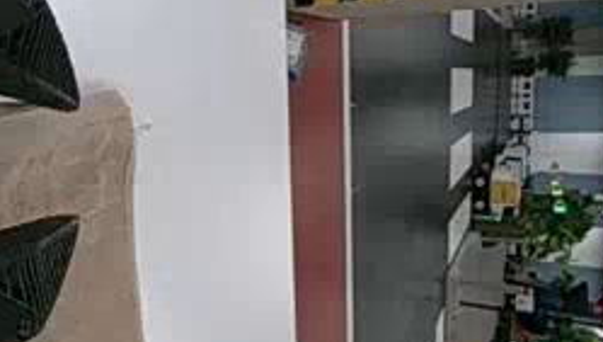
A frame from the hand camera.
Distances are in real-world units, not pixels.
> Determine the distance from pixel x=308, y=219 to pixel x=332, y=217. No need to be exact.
34 cm
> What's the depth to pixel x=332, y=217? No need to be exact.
298 cm
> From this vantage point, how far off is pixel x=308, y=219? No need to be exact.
267 cm
